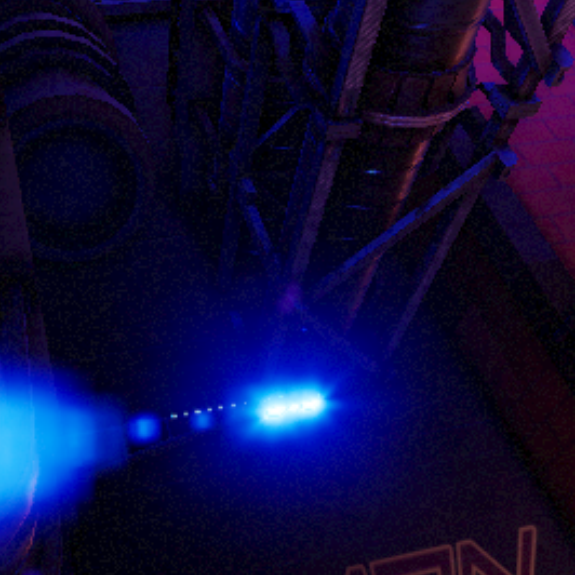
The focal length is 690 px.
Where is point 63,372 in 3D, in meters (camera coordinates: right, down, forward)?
(-3.45, 1.31, 10.24)

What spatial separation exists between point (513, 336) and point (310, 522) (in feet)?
13.0

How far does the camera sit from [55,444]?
20.1 feet

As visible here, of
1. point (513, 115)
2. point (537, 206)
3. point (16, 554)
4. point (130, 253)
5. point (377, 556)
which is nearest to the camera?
point (16, 554)

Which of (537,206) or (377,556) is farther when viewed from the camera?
(537,206)

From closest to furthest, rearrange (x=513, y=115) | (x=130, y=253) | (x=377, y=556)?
(x=513, y=115)
(x=377, y=556)
(x=130, y=253)

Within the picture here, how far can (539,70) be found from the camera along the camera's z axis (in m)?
7.35

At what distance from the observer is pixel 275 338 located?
9605 mm

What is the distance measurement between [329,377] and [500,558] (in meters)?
3.57

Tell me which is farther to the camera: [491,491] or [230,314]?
[230,314]

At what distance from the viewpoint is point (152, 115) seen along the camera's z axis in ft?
51.2

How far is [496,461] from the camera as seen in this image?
10.3m

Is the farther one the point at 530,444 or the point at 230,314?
the point at 230,314

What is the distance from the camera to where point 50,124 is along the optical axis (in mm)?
9750

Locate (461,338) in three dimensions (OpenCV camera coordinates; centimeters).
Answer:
(271, 92, 1169)

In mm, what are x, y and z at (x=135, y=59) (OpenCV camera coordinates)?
(-3680, -5179, 17184)

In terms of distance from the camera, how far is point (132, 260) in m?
12.3

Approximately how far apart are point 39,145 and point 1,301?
613 cm

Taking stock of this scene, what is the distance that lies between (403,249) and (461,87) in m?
5.58

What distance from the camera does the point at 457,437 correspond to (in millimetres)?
10542

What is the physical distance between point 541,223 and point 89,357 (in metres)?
6.83

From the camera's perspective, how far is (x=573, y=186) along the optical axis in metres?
11.4

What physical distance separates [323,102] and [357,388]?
188 inches
